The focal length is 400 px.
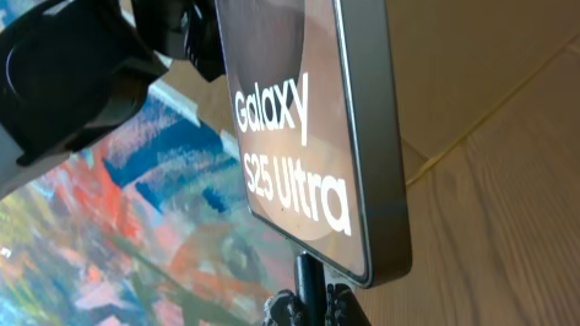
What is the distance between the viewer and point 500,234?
0.423m

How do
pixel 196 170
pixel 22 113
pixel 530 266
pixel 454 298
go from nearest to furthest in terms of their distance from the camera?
pixel 22 113, pixel 530 266, pixel 454 298, pixel 196 170

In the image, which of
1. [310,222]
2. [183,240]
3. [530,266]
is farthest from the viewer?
[183,240]

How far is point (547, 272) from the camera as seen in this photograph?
337 millimetres

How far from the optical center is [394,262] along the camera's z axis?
59mm

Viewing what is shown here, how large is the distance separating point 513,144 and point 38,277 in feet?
4.090

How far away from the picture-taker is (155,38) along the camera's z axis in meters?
0.203

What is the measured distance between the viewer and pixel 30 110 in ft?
0.634

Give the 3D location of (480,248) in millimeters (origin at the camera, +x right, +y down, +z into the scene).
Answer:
(215, 96, 438)

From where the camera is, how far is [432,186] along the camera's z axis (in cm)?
63.9

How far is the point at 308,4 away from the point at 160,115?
2.607 ft

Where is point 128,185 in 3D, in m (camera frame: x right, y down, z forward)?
(-0.364, 0.052, 0.910)

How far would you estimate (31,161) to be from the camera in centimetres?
20.1

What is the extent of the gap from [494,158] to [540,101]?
0.097 meters

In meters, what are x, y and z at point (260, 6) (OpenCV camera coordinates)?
(-0.006, -0.034, 0.087)

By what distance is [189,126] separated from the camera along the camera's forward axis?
0.805 meters

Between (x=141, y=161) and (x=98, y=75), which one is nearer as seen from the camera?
(x=98, y=75)

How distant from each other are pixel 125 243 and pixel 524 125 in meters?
0.899

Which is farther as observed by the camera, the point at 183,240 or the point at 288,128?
the point at 183,240

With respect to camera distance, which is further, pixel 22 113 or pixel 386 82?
pixel 22 113

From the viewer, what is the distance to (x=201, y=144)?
0.815m

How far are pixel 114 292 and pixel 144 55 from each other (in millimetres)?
1056

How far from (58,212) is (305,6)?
3.661ft
